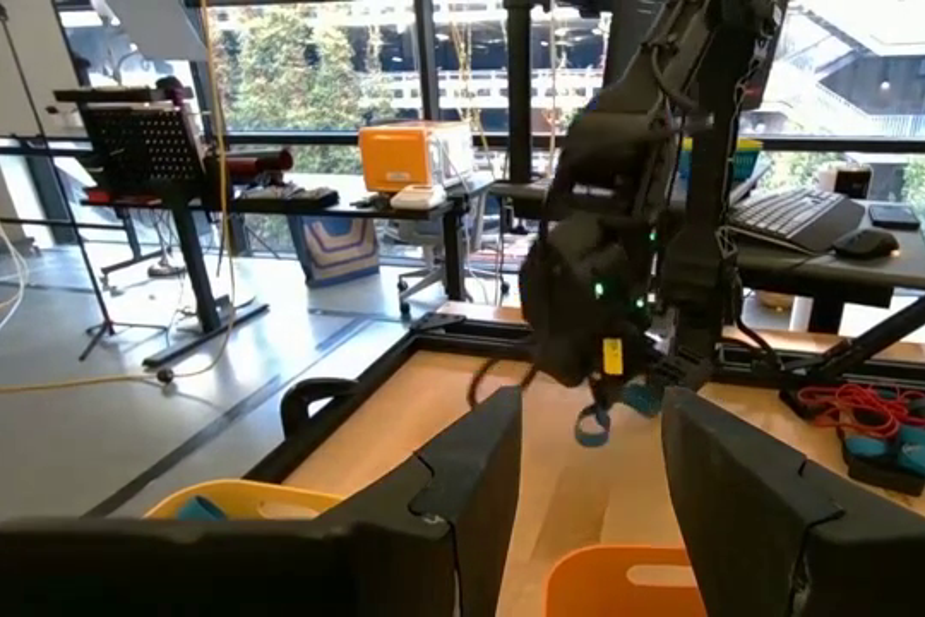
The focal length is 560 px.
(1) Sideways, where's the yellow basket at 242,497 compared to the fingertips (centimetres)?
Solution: 21.5 left
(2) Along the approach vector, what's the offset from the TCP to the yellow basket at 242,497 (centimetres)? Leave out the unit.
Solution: 20.8
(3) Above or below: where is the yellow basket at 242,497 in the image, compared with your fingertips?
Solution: below
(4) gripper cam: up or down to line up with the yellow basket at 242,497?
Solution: down
